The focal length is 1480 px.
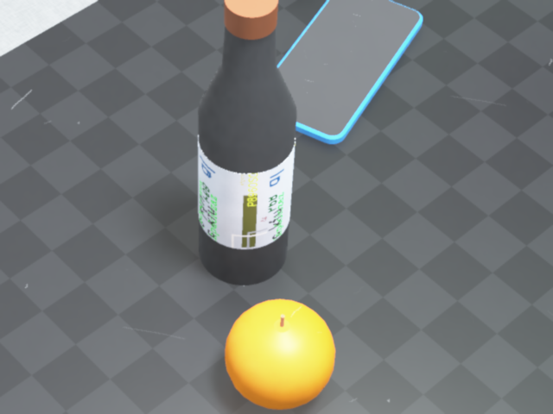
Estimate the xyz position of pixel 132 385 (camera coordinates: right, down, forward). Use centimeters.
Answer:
(-9.1, 11.3, 93.6)

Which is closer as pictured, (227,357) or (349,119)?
(227,357)

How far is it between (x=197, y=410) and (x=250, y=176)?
15.2cm

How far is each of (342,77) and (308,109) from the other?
0.042 m

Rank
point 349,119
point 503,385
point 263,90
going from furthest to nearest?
point 349,119 > point 503,385 > point 263,90

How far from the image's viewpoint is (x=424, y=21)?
1.154 m

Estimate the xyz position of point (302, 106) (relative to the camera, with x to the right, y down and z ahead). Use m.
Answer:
(0.019, -0.073, 1.081)

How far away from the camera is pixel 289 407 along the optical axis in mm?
905

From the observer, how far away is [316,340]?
89.4cm

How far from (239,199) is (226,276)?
0.083 meters

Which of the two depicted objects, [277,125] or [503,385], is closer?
[277,125]

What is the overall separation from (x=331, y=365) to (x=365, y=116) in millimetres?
247

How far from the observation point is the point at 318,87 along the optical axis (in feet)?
3.588

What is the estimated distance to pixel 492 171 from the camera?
1060 millimetres

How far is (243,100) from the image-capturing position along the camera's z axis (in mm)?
864

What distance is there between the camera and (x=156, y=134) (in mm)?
1069

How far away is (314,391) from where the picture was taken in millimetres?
900
